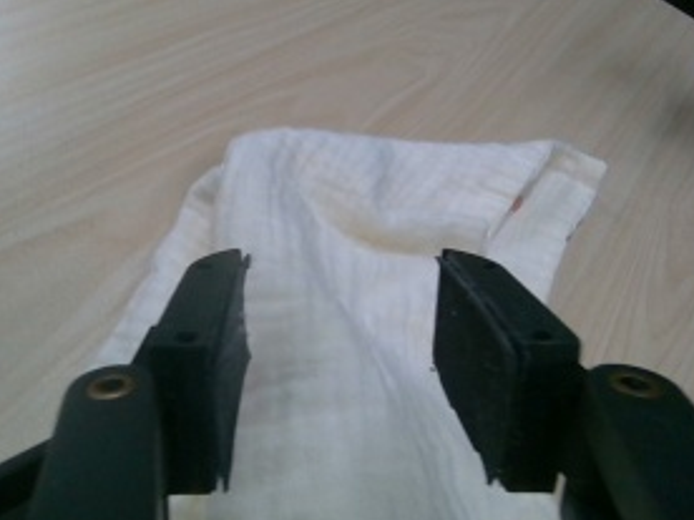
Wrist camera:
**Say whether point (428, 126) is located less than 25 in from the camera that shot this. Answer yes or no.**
yes

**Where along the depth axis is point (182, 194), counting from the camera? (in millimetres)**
About 203 mm.

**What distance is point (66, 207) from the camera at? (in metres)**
0.183 m from the camera.

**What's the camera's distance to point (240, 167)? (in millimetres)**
About 204 mm from the camera.

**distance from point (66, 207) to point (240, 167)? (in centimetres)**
6.4 cm

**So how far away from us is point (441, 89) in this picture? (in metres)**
0.301 m, roughly.

